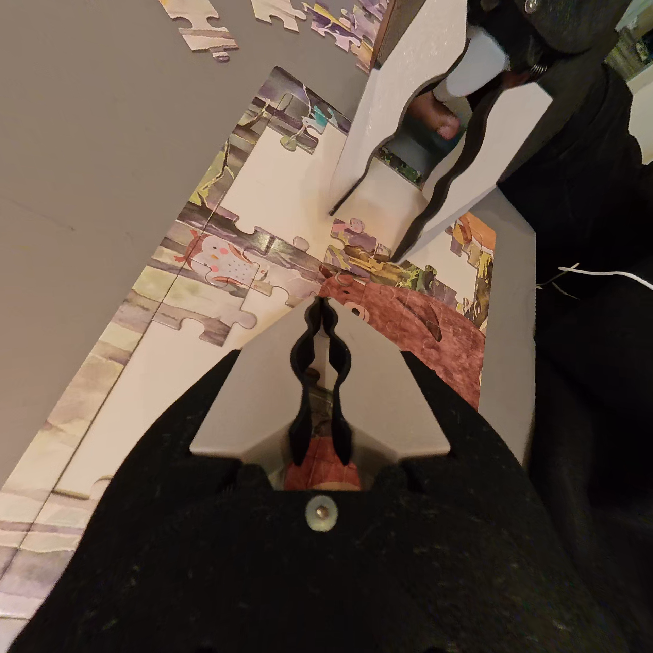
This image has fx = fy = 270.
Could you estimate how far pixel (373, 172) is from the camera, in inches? Looks like 7.8 inches.
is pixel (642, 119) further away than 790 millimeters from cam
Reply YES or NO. YES
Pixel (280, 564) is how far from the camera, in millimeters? About 44 millimeters.
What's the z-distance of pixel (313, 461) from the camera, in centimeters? It's roughly 13.7 centimeters from the lens.
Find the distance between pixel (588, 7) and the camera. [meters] 0.115 meters from the camera.
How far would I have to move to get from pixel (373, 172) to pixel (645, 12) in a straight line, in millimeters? Roughly 5394 millimeters.
